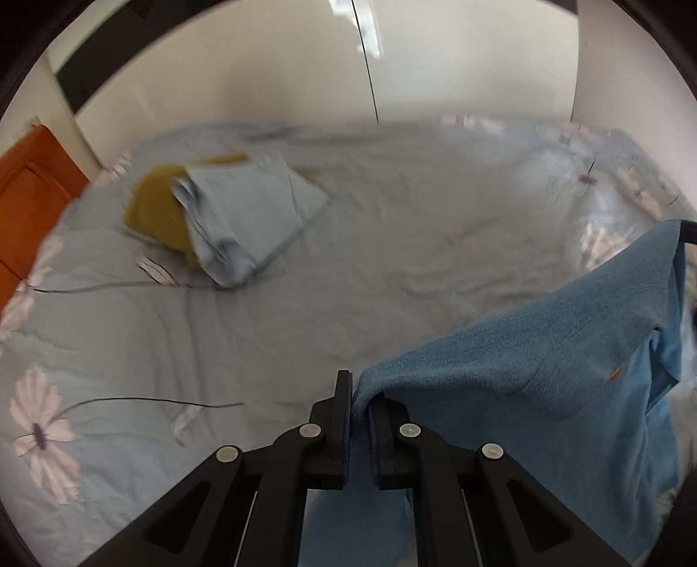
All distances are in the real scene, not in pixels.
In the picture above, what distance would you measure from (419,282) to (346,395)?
26.8 cm

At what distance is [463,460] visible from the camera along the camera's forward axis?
0.217 ft

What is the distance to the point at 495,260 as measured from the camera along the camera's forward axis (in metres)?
0.334

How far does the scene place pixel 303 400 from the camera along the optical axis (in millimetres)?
294

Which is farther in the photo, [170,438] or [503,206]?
[503,206]

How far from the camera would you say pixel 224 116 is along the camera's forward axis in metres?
0.705

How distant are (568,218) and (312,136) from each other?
60.4cm

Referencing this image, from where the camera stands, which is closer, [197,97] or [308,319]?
[308,319]

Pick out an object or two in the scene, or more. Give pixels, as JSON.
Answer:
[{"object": "blue fleece garment", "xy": [545, 375]}]

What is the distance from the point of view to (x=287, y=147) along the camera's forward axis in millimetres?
573

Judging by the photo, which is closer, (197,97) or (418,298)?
(418,298)

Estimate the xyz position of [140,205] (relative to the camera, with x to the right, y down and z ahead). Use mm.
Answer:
(-325, -149, 298)

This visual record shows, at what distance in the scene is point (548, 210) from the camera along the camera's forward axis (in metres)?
0.358

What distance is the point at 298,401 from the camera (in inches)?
11.58

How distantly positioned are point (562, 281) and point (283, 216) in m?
0.444

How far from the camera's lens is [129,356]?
10.46 inches

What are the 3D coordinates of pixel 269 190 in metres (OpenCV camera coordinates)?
(-0.139, -0.191, 0.416)

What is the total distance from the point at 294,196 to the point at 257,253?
132 millimetres
